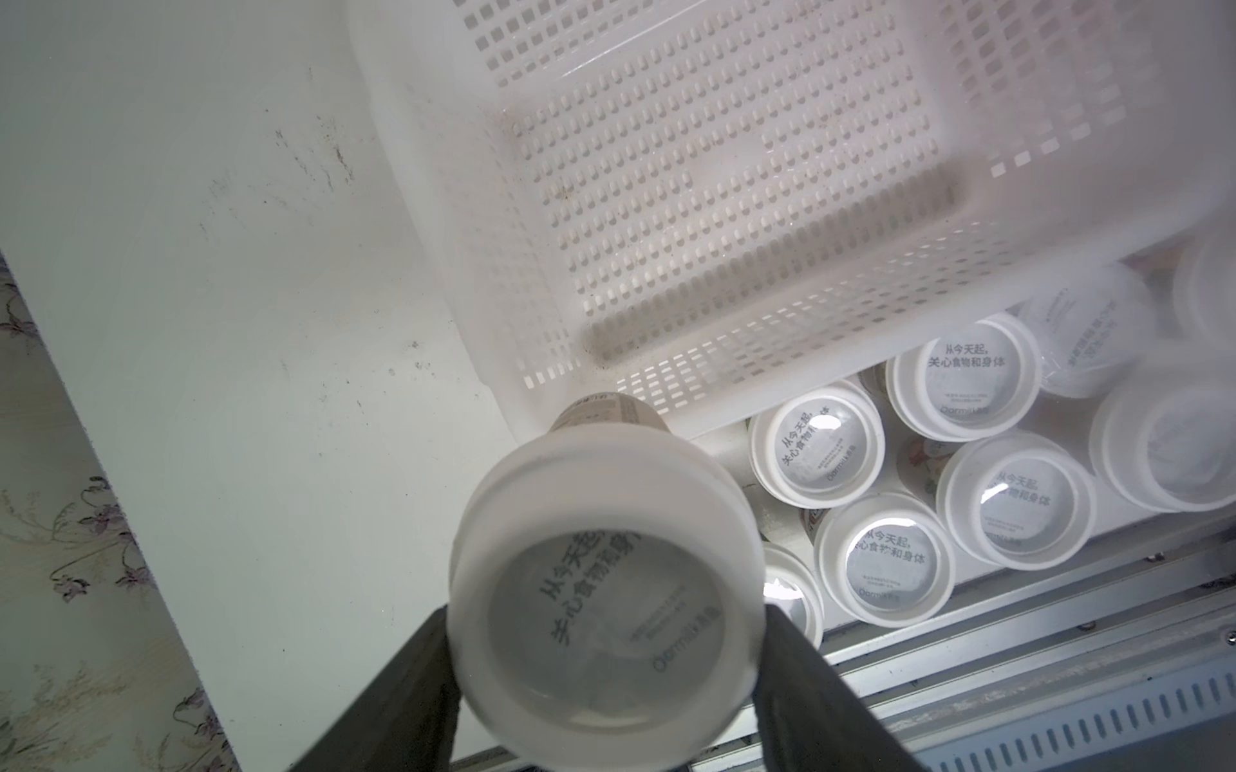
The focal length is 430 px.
Question: Can you confirm whether the yogurt cup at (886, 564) is wider than 0.05 m?
Answer: yes

Question: From the yogurt cup at (886, 564) to the basket at (718, 197): what is the 3D move in camera-relative left/right, up/down and forward/back? I need it in metres. Round it. Positive means right and down and forward.
Answer: [-0.08, -0.22, 0.05]

